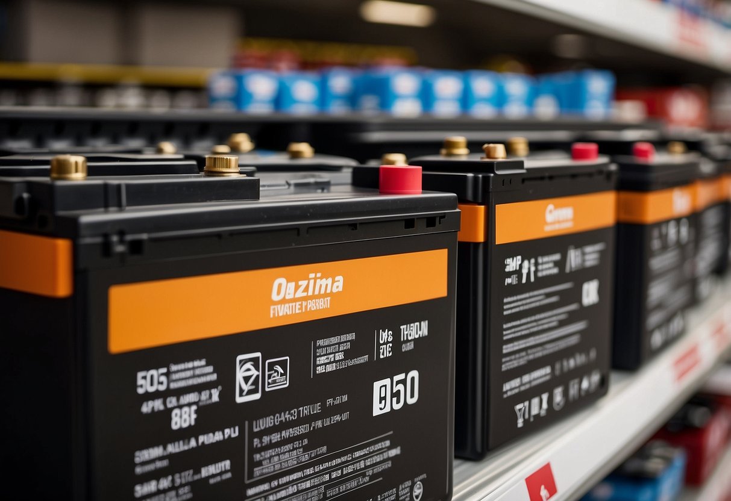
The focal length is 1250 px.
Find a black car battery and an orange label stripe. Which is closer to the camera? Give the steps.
Black car battery: pixel (526, 287), depth ≈ 80.4 cm
Orange label stripe: pixel (268, 298), depth ≈ 65.1 cm
Comparison: 65.1 < 80.4
Closer to the camera: orange label stripe
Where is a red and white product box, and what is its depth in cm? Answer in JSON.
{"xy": [672, 103], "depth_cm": 191.1}
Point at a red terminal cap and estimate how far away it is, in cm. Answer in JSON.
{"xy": [400, 179], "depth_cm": 70.8}
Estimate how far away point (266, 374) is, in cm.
65.4
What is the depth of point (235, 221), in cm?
63.4
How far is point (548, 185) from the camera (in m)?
0.82
